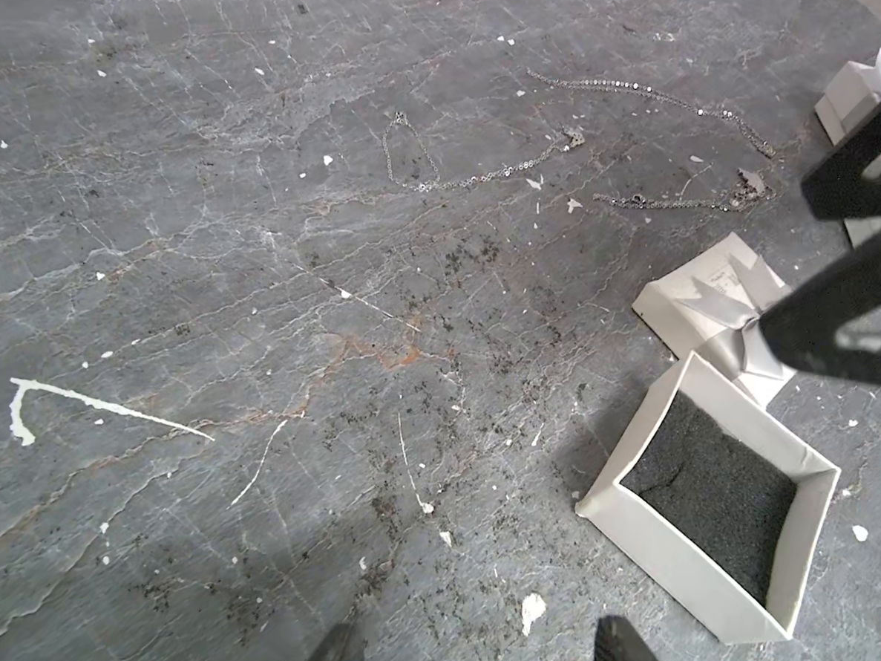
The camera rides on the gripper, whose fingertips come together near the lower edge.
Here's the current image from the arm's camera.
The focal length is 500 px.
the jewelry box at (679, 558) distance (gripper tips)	10.3 cm.
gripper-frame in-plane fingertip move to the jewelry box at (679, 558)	Right: 6.9 cm and down: 4.3 cm.
